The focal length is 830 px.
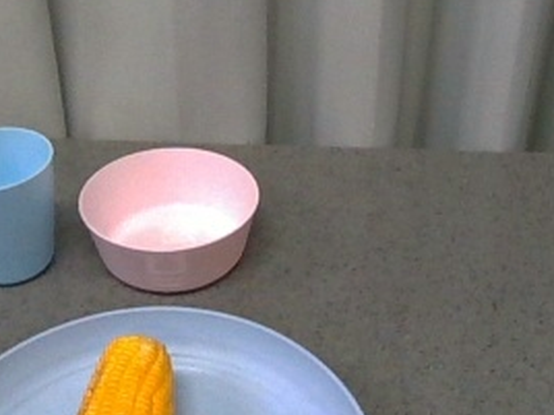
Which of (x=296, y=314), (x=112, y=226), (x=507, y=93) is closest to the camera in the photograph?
(x=296, y=314)

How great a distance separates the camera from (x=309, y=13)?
65.3 centimetres

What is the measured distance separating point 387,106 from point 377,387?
28.5 centimetres

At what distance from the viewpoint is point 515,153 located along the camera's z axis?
2.250 feet

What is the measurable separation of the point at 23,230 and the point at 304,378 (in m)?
0.20

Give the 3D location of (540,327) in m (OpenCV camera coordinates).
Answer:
(0.159, 0.072, 0.511)

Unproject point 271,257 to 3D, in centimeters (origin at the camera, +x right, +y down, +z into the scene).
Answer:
(-0.4, 3.3, 56.6)

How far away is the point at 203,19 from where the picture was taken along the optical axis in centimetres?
62.7

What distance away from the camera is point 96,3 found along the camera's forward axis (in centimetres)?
64.0

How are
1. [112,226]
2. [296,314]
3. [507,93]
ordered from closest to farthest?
[296,314]
[112,226]
[507,93]

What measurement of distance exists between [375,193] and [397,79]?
106 millimetres

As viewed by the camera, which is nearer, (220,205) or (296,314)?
(296,314)

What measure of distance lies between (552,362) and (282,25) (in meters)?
0.34

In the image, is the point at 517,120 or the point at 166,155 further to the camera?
the point at 517,120

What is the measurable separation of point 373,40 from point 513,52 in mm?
112

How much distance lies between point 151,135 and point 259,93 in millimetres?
99

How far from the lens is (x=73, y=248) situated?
56.9 centimetres

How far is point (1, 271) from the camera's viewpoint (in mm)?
528

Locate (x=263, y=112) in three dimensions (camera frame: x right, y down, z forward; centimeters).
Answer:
(-1.2, -8.1, 69.7)

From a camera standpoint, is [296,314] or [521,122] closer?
[296,314]

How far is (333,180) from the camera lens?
25.52 inches

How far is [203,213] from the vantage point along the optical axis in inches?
23.30

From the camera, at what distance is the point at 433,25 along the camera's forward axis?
67.7cm
